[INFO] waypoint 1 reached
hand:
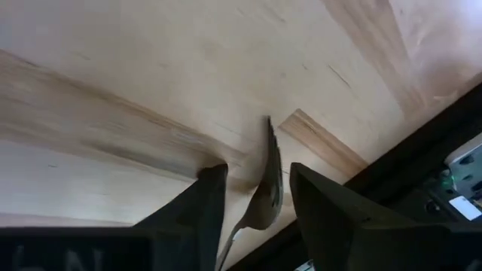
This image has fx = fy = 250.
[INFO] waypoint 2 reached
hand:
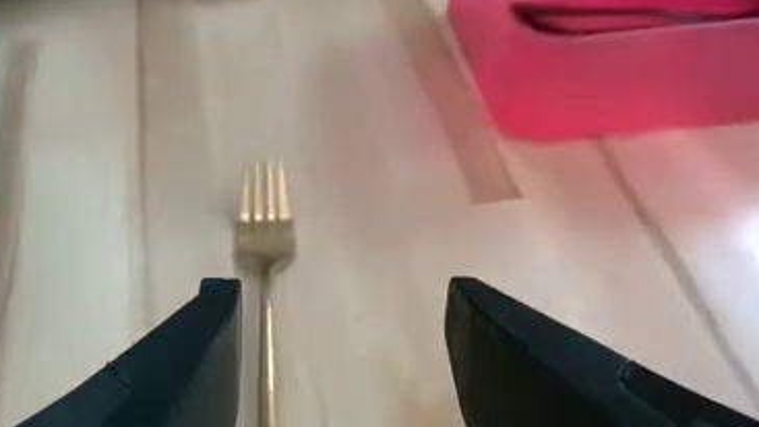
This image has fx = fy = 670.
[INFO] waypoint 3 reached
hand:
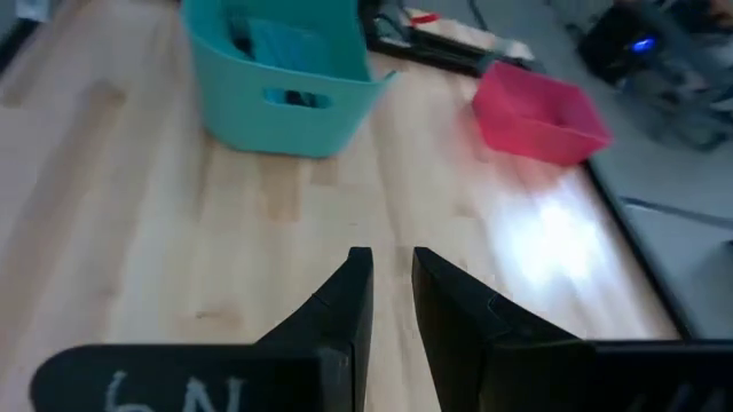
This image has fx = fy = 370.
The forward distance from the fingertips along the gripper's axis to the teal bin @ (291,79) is 210 mm.
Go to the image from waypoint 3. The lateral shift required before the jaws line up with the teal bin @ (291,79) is 68 mm to the left.
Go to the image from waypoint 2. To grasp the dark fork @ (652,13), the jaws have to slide right.
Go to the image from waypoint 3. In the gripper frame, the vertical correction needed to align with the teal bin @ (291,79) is 44 mm up.
